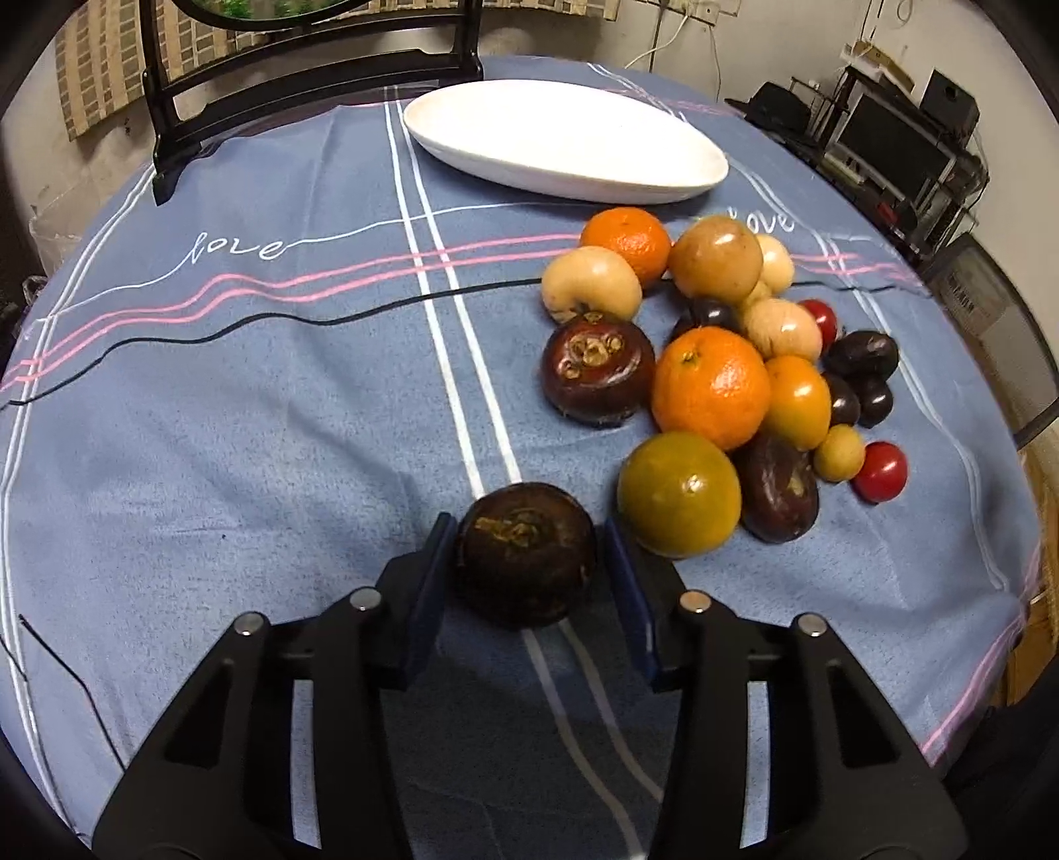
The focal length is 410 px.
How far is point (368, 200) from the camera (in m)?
0.212
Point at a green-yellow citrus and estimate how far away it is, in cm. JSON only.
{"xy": [678, 493], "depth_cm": 10.9}
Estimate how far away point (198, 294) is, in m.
0.155
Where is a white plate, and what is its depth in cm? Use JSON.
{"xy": [562, 141], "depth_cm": 27.9}
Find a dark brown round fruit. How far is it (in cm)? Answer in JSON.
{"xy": [525, 552], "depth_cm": 10.3}
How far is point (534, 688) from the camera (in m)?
0.099
